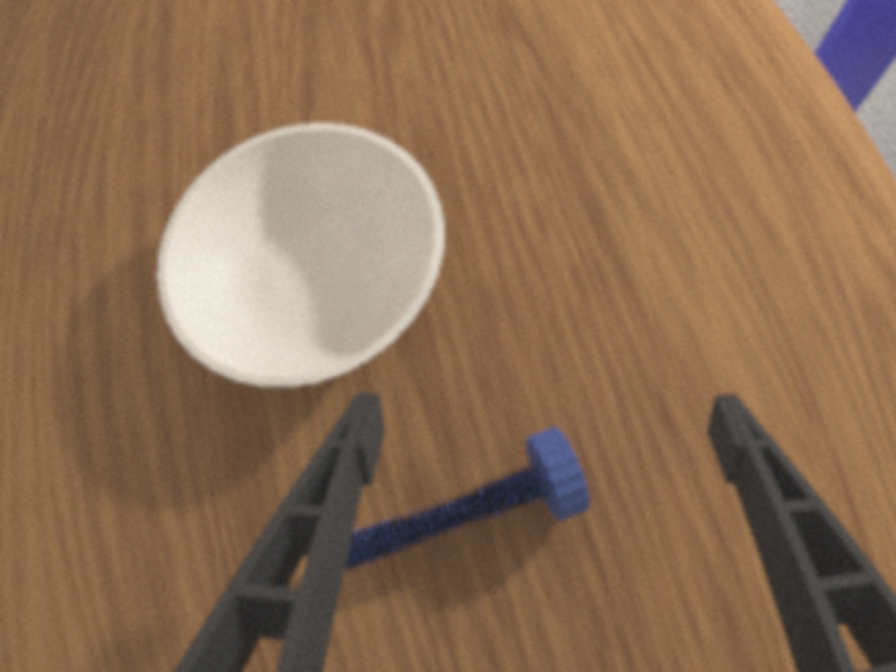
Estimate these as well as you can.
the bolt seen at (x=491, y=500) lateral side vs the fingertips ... Left.
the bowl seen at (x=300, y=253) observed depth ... 22.1 centimeters.
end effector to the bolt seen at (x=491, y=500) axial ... 0.6 centimeters.
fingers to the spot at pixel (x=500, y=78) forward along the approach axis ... 16.8 centimeters.
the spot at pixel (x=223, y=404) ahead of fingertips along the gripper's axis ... 3.9 centimeters.
